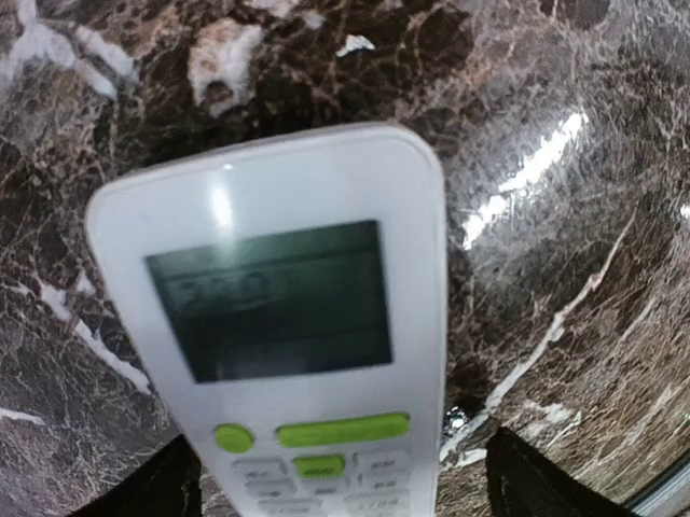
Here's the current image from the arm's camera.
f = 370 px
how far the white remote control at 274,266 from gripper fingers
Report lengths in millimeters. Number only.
67
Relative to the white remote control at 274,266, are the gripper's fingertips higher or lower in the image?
lower
